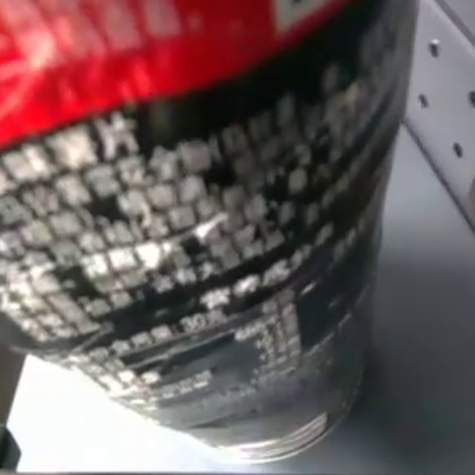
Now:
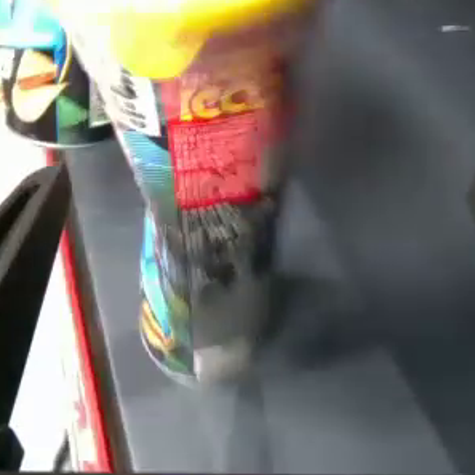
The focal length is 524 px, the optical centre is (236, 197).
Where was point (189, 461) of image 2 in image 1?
out of view
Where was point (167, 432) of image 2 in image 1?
out of view
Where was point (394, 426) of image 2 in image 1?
out of view
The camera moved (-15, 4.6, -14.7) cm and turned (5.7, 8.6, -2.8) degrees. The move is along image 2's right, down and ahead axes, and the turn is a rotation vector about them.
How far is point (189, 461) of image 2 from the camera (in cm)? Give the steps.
In image 1: out of view, so can't triangulate
Depth: about 23.7 cm
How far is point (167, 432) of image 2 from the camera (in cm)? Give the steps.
In image 1: out of view, so can't triangulate
Depth: about 24.5 cm
